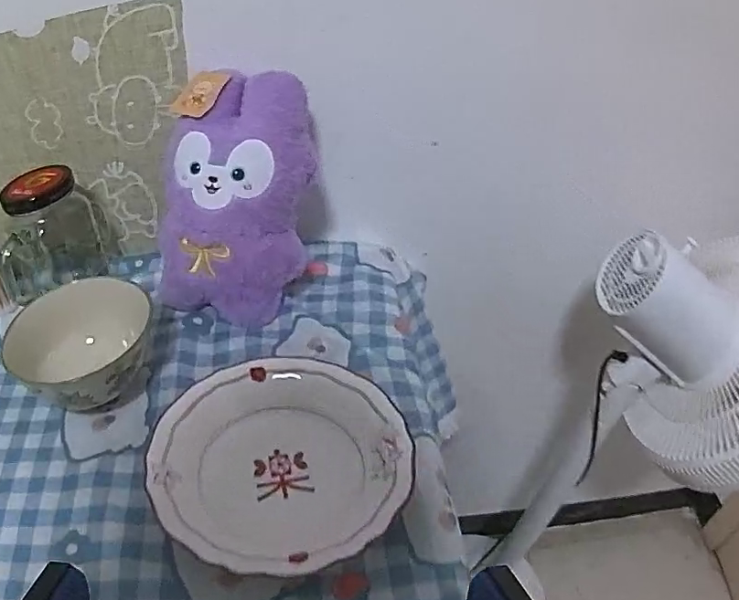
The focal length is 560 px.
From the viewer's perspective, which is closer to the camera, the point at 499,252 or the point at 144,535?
the point at 144,535

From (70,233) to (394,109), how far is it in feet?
1.051

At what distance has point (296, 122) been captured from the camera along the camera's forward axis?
45.2 centimetres

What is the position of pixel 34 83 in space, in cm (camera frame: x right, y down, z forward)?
(-29.6, -22.2, 43.6)

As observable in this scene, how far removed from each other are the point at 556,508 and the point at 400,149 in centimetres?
50.9

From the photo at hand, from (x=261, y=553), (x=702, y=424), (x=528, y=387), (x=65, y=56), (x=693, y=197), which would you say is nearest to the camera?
(x=261, y=553)

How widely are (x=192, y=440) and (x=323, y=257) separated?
0.846 feet

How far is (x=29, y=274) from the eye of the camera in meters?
0.453

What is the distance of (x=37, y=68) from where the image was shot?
0.428 m

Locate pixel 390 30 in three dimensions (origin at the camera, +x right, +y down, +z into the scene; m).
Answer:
(0.028, -0.248, 0.474)

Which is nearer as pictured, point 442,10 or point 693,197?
point 442,10

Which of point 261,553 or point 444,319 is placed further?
point 444,319

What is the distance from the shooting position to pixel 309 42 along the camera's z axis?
1.544 feet

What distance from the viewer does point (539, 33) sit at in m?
0.487

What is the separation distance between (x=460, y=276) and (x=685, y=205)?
1.025ft

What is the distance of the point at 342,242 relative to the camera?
0.597 meters

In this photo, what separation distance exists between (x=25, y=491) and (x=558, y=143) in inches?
23.36

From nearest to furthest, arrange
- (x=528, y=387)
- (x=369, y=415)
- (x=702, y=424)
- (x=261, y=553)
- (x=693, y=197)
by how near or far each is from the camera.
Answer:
(x=261, y=553), (x=369, y=415), (x=702, y=424), (x=693, y=197), (x=528, y=387)

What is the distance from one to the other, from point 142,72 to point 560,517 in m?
1.107

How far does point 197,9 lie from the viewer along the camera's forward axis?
433 mm

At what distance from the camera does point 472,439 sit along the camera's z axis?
2.834 feet

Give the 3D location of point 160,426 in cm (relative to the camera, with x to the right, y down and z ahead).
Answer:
(-14.3, 8.4, 36.0)

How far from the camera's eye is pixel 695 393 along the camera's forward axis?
0.516 m
